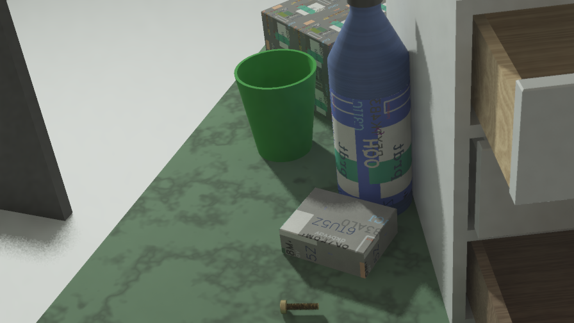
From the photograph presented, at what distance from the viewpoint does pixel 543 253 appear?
0.697 meters

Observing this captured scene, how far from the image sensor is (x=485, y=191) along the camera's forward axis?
0.566m

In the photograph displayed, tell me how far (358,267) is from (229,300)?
112 millimetres

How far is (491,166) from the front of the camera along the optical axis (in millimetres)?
554

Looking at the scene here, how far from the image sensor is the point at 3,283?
2.179m

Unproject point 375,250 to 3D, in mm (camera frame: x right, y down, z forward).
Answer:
(75, 75, 717)

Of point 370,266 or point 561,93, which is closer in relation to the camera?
point 561,93

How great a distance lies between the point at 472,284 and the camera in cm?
64.1

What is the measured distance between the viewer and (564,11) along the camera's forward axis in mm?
662

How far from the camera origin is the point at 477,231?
0.588 m

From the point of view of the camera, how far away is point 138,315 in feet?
2.311

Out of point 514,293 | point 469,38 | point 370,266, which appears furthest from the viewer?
point 370,266

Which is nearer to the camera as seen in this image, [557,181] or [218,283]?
[557,181]

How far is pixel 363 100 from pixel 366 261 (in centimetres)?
13.5

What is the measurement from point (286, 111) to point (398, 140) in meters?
0.137

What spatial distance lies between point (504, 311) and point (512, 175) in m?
0.133

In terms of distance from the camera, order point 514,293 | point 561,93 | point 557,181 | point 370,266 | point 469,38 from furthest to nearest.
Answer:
point 370,266
point 514,293
point 469,38
point 557,181
point 561,93

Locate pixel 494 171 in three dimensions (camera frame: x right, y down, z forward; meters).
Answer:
(0.137, 0.007, 0.556)

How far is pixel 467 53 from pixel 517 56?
0.109 metres

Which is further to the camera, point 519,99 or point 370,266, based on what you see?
point 370,266

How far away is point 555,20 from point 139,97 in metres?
2.373

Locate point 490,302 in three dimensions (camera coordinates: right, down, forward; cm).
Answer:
(14.0, 9.7, 58.2)

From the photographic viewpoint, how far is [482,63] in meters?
0.525
